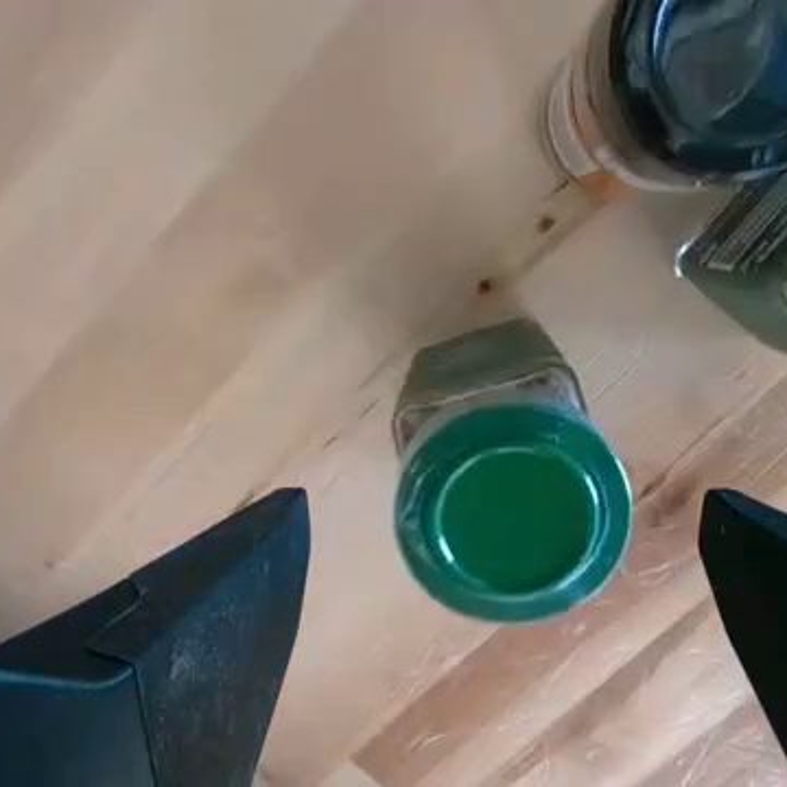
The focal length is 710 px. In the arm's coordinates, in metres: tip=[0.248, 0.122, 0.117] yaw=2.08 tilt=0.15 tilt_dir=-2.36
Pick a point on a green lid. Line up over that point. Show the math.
Green lid: pixel (510, 519)
Going straight down, the gripper lands at: (502, 469)
Offset right in the image ≈ 0.002 m
Offset up in the image ≈ -0.009 m
Image right, in the arm's axes = (cos(yaw), sin(yaw)) = (cos(2.08), sin(2.08)) = (-0.487, 0.873)
Image up, in the arm's axes = (-sin(yaw), cos(yaw)) = (-0.873, -0.487)
Move = offset right × image right + offset up × image up = 0.002 × (-0.487, 0.873) + (-0.009) × (-0.873, -0.487) = (0.007, 0.006) m
Goal = tip + move = (0.248, 0.122) + (0.007, 0.006) = (0.255, 0.128) m
Distance to move = √(0.007² + 0.006²) = 0.009 m
Lined up before moving (within 0.02 m)? 0.009 < 0.02, so yes
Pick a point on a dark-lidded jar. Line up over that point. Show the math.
Dark-lidded jar: pixel (753, 79)
Going straight down, the gripper lands at: (502, 469)
Offset right in the image ≈ 0.039 m
Offset up in the image ≈ 0.068 m
Image right, in the arm's axes = (cos(yaw), sin(yaw)) = (cos(2.08), sin(2.08)) = (-0.487, 0.873)
Image up, in the arm's axes = (-sin(yaw), cos(yaw)) = (-0.873, -0.487)
Move = offset right × image right + offset up × image up = 0.039 × (-0.487, 0.873) + 0.068 × (-0.873, -0.487) = (-0.078, 0.001) m
Goal = tip + move = (0.248, 0.122) + (-0.078, 0.001) = (0.170, 0.123) m
Distance to move = √((-0.078)² + 0.001²) = 0.078 m
Lined up before moving (within 0.02 m)? 0.078 ≥ 0.02, so no
